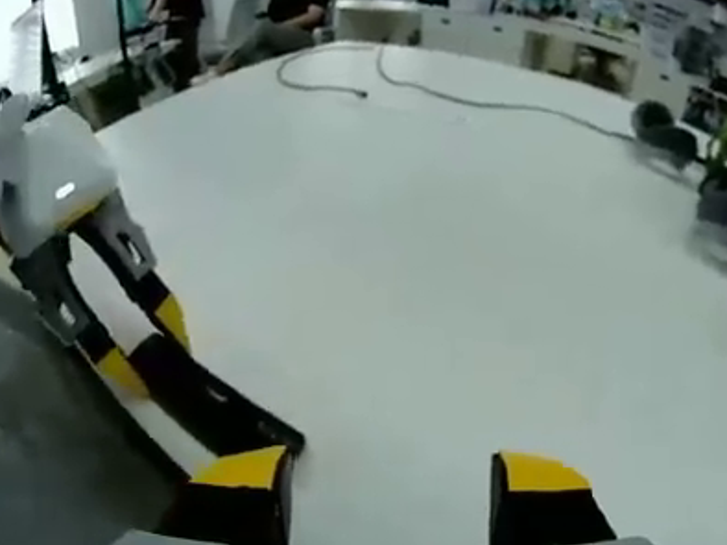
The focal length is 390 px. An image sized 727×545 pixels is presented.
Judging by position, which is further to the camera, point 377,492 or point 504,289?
point 504,289

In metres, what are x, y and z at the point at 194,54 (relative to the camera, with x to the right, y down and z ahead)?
(-1.086, -1.357, 2.012)

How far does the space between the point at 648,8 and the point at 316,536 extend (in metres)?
6.12

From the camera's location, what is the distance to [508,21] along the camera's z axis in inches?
82.33

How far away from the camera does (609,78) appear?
326.8 centimetres

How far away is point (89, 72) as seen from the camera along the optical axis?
1.49m

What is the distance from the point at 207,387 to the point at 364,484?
0.389 feet

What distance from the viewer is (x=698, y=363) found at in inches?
9.34

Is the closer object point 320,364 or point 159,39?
point 320,364

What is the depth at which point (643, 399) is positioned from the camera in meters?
0.22

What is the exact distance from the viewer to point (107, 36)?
2.87 metres

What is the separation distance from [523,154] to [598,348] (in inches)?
13.34

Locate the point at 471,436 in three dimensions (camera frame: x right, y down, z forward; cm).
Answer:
(6.6, 10.3, 22.1)

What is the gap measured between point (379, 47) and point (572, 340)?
116.0 centimetres

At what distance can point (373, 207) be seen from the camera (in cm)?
40.6

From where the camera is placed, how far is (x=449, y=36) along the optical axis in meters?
2.37

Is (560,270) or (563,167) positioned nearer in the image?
(560,270)
